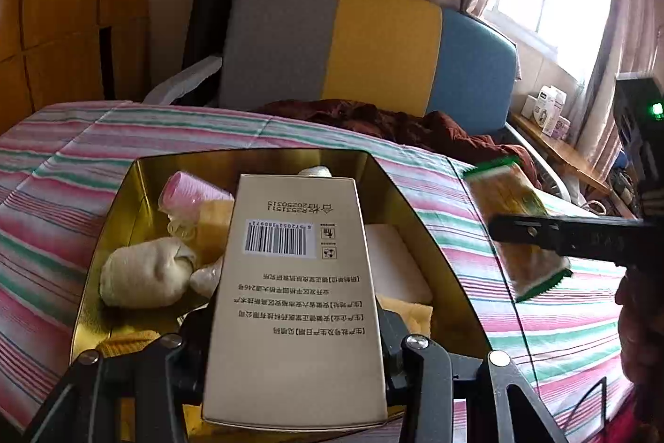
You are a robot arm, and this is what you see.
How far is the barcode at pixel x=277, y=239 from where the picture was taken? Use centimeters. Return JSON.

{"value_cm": 10.0}

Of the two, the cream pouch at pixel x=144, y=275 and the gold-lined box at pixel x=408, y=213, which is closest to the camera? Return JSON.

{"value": "cream pouch"}

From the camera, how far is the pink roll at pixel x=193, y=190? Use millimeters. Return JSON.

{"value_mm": 238}

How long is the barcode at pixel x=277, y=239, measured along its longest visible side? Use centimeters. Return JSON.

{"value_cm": 2.4}

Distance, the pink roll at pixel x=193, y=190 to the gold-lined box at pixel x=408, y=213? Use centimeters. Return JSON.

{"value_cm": 19.9}

